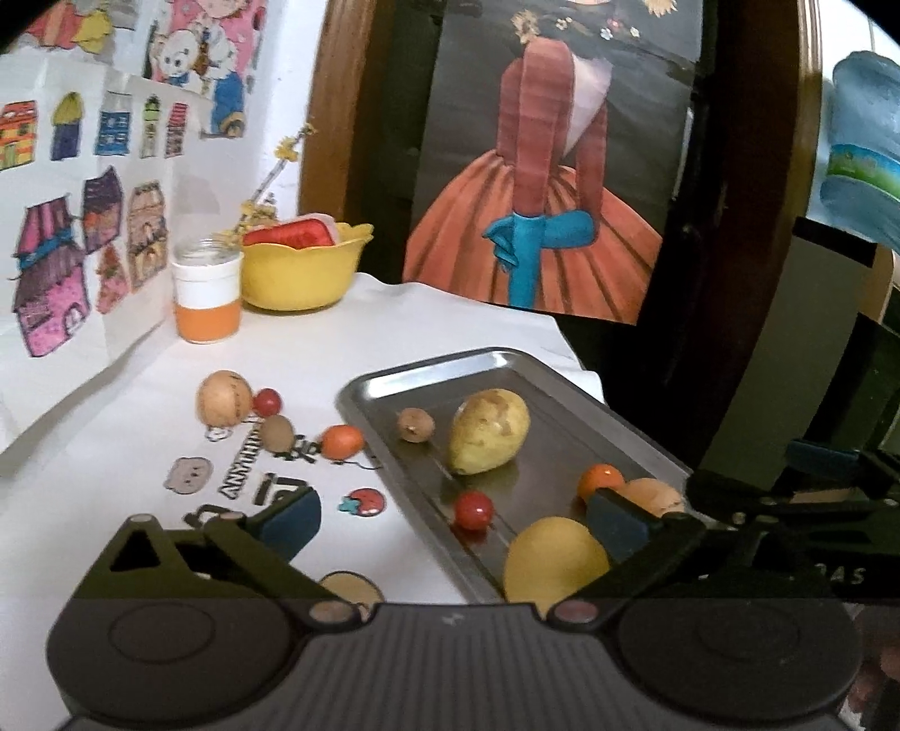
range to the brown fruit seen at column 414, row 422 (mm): 309
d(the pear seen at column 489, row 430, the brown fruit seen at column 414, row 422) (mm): 61
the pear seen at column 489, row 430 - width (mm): 52
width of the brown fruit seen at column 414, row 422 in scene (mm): 27
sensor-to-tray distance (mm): 354
